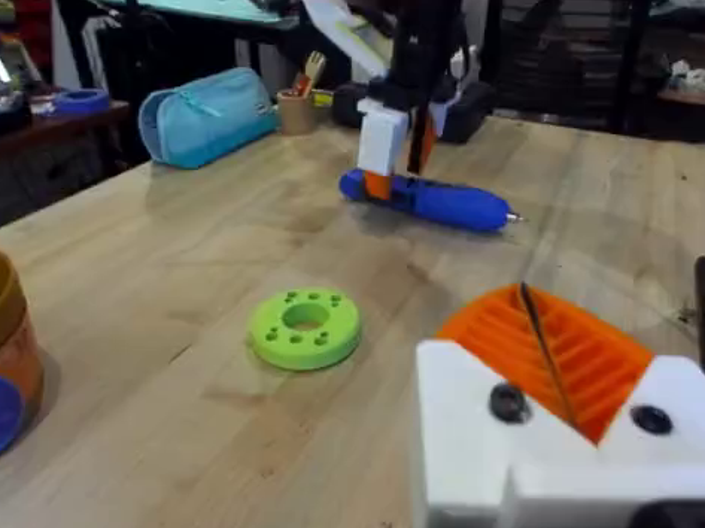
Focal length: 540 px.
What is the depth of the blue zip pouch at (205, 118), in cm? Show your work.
True span ≈ 10.7 cm
Endpoints: (191, 82), (220, 155)
Span in pixels = sqrt((220 - 191)^2 + (155 - 82)^2) = 79 px
Distance = focal length * true span / span in pixels = 540 * 10.7 / 79 = 73.1 cm
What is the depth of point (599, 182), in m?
0.753
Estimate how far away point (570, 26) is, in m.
1.715
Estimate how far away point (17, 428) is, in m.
0.358
